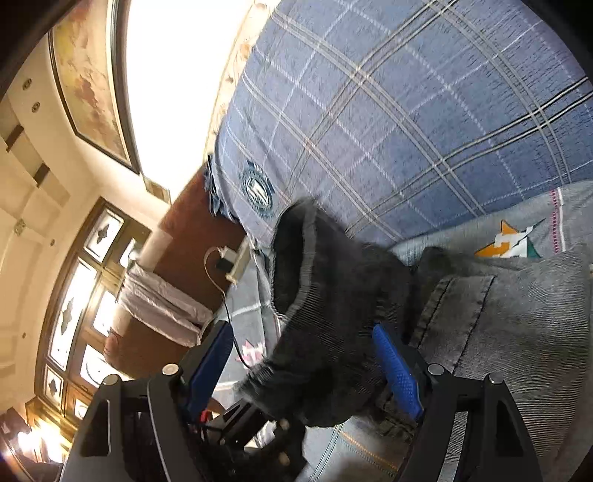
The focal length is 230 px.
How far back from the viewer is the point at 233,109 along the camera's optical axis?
1.370ft

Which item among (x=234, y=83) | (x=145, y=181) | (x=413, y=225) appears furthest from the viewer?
(x=145, y=181)

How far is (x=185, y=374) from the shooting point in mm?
69

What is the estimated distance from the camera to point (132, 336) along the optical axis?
637 mm

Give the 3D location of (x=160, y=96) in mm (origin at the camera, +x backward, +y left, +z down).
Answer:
(-667, 613, -721)

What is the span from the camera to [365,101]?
0.242m

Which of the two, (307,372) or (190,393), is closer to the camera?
(190,393)

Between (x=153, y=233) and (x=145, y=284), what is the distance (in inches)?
8.01

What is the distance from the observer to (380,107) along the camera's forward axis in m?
0.235

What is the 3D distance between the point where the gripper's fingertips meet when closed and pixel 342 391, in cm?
8.2

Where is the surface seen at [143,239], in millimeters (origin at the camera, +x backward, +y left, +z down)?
(-2299, 1899, -259)

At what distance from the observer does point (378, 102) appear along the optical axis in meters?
0.232

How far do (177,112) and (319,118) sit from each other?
2.758 ft

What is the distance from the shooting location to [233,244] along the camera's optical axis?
86.6 centimetres

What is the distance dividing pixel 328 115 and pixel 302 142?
0.083m

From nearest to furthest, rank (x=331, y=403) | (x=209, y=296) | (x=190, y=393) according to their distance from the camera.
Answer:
(x=190, y=393) → (x=331, y=403) → (x=209, y=296)

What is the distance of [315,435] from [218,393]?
37.4cm

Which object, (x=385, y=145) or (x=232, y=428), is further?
(x=385, y=145)

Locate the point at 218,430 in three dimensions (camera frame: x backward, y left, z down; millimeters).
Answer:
(-158, 75, 156)

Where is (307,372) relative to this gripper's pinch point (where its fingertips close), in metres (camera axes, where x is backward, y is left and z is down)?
(0.001, -0.003, 0.032)

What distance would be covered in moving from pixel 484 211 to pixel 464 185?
0.169ft

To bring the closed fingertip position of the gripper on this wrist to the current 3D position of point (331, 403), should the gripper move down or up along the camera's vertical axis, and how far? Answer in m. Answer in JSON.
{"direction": "down", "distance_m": 0.072}

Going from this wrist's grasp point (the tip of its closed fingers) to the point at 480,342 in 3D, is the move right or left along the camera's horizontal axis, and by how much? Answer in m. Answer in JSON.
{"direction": "right", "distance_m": 0.174}

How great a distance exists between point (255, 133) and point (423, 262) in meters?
0.402

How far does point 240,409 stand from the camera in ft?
0.586

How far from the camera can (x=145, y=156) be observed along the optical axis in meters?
1.125
